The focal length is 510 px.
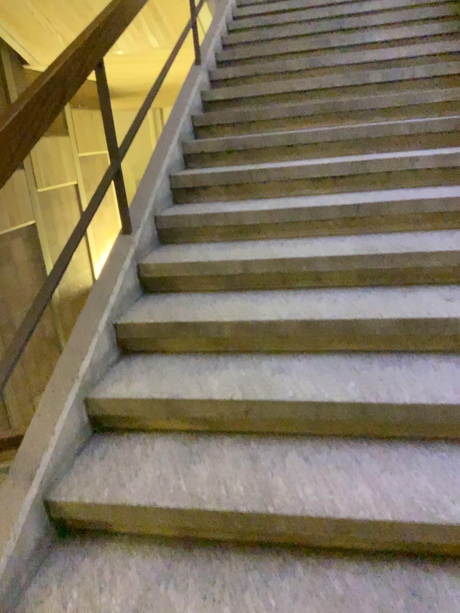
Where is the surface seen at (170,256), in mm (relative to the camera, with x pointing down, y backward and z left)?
(-193, -2252, 261)

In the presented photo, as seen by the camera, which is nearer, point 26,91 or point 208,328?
point 26,91

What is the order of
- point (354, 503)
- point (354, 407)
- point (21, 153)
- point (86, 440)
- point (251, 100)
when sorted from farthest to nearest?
point (251, 100) → point (86, 440) → point (354, 407) → point (21, 153) → point (354, 503)

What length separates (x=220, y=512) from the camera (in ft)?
4.64

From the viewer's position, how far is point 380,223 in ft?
7.46

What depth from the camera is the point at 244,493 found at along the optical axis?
1438 mm

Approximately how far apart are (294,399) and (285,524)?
0.40 metres

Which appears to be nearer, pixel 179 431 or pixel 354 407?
pixel 354 407

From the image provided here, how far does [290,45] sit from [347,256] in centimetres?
249

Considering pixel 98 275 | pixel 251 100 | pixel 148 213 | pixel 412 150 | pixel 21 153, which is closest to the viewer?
pixel 21 153

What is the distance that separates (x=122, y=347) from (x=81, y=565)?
84cm

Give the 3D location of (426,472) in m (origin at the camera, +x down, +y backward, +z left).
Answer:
(0.49, -1.45, -0.56)

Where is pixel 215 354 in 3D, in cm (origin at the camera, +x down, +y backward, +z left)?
(21, -195, 5)

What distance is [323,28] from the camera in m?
3.94

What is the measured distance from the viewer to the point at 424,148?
2.74m

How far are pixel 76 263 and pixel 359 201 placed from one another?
1.33m

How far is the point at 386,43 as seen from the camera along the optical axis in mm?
3643

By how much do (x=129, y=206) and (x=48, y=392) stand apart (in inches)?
42.4

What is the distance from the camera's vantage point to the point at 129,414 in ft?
5.84

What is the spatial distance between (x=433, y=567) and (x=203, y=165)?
223 centimetres

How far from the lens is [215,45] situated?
394 cm

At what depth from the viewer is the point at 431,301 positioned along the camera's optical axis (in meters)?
1.88

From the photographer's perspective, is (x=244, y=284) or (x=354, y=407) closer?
(x=354, y=407)
